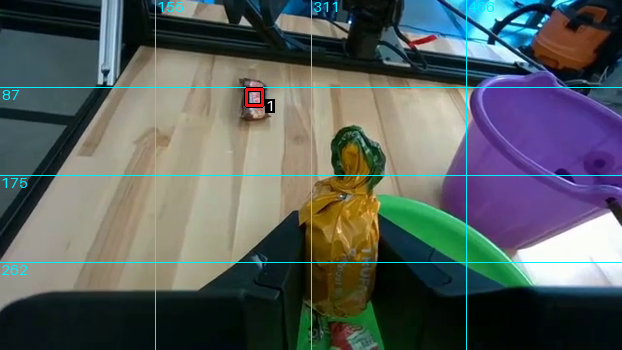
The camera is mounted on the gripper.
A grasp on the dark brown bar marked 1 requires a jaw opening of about 3.4 centimetres.
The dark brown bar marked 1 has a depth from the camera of 42.1 centimetres.
